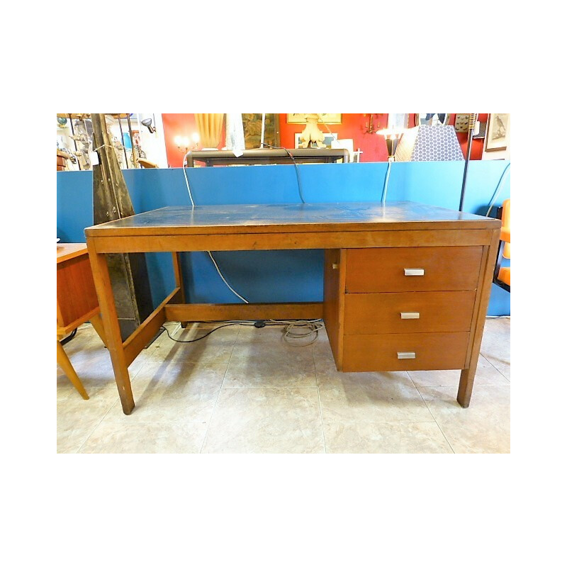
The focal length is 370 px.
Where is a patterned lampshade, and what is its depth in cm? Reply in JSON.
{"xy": [429, 144], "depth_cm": 203.8}
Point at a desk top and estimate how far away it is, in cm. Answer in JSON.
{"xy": [289, 218], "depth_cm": 134.1}
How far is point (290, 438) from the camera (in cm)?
131.9
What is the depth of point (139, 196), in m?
2.00
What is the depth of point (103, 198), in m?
1.74
